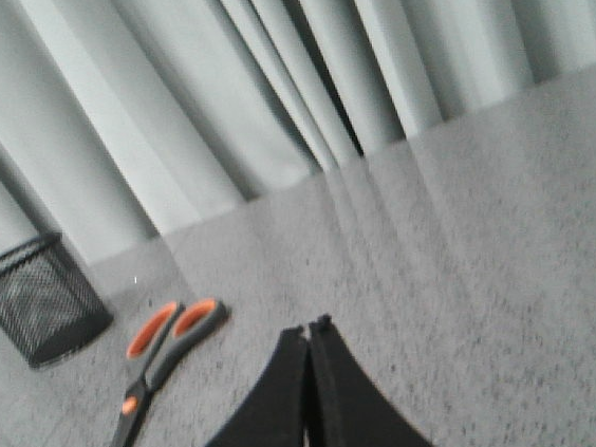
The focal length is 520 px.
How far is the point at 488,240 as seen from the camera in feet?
1.111

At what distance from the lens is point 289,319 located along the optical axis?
35.8 cm

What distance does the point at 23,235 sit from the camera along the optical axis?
73.9 cm

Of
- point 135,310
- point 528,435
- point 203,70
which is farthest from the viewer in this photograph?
point 203,70

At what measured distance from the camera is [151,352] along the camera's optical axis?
0.381 m

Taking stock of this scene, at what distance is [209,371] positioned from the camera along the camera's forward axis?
344 mm

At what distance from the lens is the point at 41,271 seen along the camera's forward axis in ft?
1.503

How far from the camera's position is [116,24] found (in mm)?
634

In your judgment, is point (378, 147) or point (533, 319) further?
point (378, 147)

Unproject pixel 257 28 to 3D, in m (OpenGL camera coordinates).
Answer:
(-0.049, 0.234, -0.625)

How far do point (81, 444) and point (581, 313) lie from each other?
0.299m

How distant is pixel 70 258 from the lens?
1.581ft

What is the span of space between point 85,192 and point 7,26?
0.731 feet

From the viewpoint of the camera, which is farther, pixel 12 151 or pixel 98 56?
pixel 12 151

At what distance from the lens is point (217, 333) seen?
0.388 meters

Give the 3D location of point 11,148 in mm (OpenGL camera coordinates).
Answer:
(-370, 97, -684)

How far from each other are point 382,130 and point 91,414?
1.545 ft

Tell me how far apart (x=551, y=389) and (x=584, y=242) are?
11.4 cm

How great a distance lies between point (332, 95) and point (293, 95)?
0.056m

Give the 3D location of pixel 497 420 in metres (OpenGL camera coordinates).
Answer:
(0.081, -0.080, -0.210)

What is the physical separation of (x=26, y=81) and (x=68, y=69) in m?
0.070

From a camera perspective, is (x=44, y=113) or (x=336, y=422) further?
(x=44, y=113)

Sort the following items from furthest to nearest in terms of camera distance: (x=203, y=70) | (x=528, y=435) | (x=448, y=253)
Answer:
(x=203, y=70)
(x=448, y=253)
(x=528, y=435)
